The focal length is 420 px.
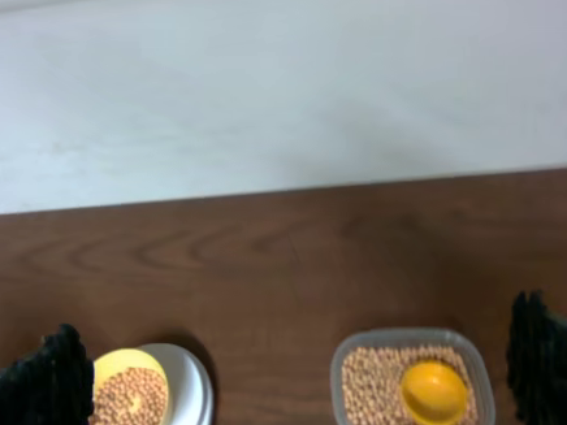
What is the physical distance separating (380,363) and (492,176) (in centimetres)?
38.6

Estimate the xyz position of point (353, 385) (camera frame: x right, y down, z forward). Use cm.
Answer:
(7.6, 18.8, 46.1)

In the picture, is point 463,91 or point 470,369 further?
point 463,91

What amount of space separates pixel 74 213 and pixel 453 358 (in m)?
0.643

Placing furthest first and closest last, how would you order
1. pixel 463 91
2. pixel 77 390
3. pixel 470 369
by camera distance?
pixel 463 91 → pixel 470 369 → pixel 77 390

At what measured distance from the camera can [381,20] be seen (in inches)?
18.85

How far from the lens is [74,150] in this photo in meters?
0.633

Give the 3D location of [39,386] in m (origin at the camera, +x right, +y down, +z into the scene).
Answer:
(-0.046, 0.033, 0.079)

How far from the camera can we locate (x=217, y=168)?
671mm

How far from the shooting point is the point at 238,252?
2.148 feet

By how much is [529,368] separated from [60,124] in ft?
2.124

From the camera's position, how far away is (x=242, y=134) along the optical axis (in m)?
0.613

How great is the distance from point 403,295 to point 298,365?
17.1 cm

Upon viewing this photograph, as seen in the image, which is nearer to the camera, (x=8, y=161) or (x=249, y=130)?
(x=249, y=130)

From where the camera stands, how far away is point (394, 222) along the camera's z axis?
653mm

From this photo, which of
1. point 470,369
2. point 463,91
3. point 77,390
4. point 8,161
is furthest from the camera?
point 8,161

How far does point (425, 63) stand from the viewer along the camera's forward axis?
522 millimetres

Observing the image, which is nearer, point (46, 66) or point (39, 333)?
point (46, 66)

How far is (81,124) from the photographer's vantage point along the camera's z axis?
59.3 cm

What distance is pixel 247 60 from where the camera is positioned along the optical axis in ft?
1.697

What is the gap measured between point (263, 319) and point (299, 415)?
132mm

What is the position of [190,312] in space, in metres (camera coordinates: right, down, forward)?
(-0.132, 0.142, 0.604)

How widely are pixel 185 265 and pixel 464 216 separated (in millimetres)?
437
